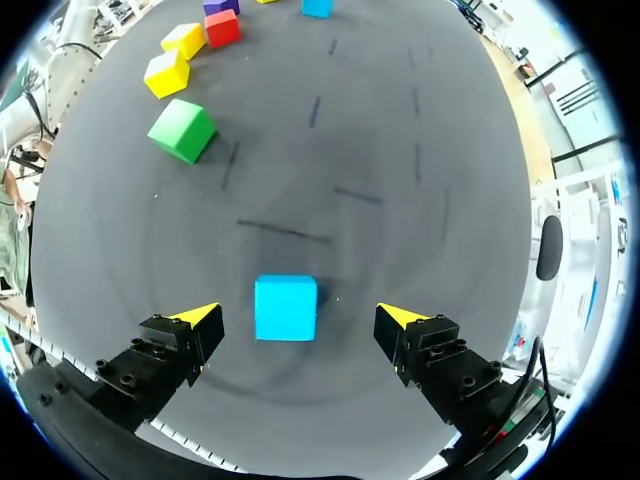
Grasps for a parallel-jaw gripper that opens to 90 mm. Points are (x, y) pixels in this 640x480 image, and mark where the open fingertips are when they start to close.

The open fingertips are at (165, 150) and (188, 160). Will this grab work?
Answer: No

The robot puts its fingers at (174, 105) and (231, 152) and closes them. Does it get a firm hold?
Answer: Yes

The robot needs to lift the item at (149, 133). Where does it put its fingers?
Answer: [[148, 144], [240, 131]]

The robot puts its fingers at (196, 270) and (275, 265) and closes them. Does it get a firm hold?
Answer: No

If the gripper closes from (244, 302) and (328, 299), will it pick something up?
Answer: Yes

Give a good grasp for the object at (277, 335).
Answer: [[244, 298], [329, 299]]

